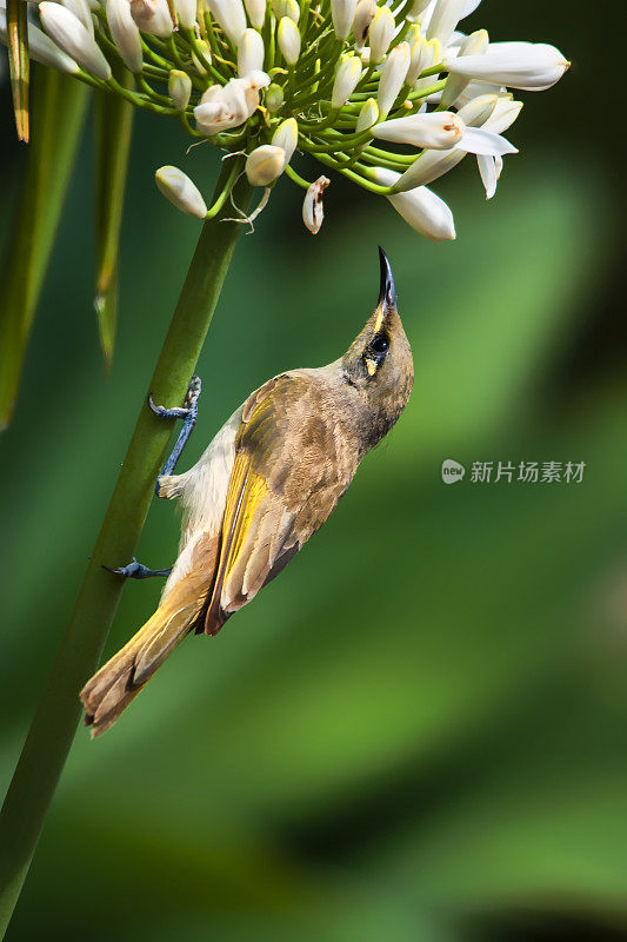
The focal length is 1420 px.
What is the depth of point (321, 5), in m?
0.270
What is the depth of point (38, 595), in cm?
46.3
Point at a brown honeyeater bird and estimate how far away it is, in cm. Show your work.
Position in the image: (261, 493)
Endpoints: (85, 720), (395, 292)
Span in pixels = sqrt((395 - 85)^2 + (720 - 292)^2) = 528 px
True span ≈ 12.3 cm
Depth = focal length * true span / span in pixels = 1420 * 12.3 / 528 = 33.1 cm
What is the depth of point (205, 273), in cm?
27.4
